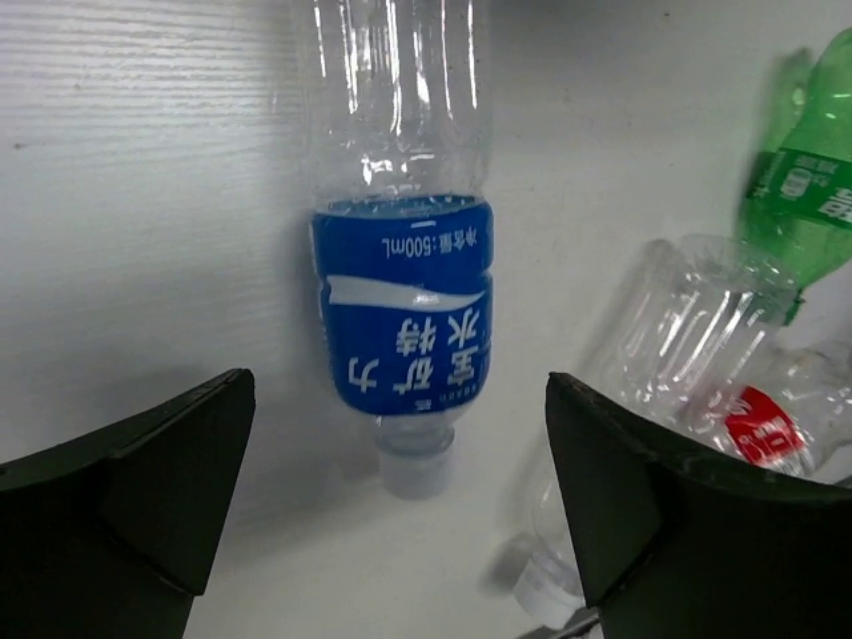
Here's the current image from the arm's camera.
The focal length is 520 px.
Which sideways error, right or left from the camera's view, does the gripper have when the green bottle @ (796, 212) is the reference?
left
If this photo were printed on thin paper and viewed from the front, which side would the green bottle @ (796, 212) be on, left or right?
right
